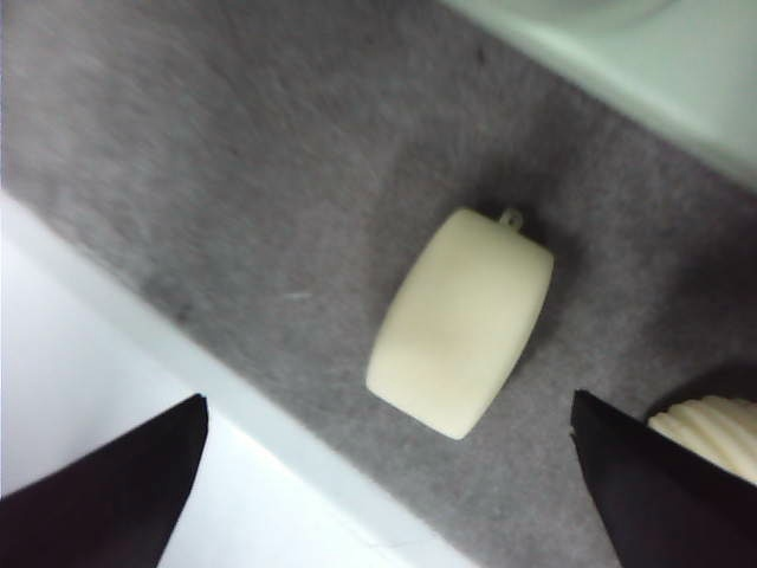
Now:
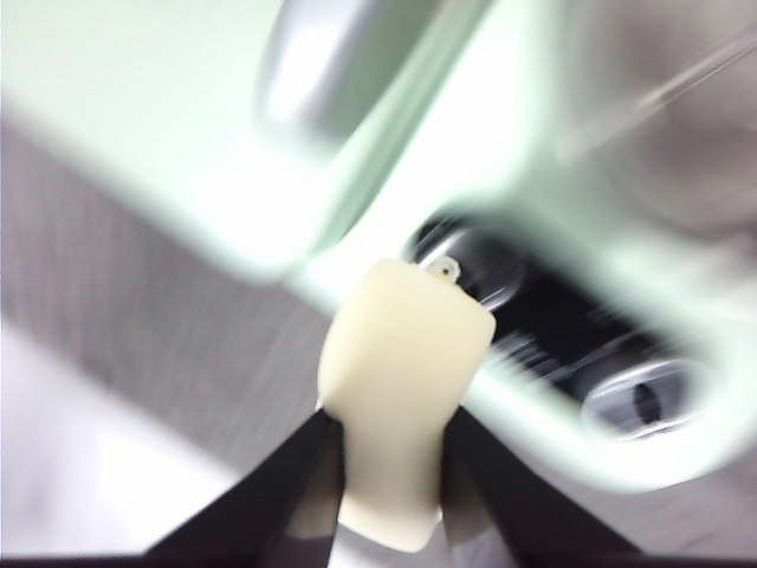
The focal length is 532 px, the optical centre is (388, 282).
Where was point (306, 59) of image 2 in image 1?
out of view
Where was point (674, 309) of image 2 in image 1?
out of view
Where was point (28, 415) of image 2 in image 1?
[73, 368]
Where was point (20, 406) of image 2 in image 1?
[62, 353]
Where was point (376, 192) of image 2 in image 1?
out of view
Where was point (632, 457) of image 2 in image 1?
out of view
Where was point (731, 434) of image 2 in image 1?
out of view
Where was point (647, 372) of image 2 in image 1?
out of view
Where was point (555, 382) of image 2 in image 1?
out of view
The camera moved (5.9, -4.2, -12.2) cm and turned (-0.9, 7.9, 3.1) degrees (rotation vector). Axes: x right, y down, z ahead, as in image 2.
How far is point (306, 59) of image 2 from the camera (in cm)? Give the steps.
Match in image 1: out of view, so can't triangulate
Depth ~ 13.8 cm
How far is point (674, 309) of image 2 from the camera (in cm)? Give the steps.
Match in image 1: out of view, so can't triangulate
Depth ~ 20.1 cm
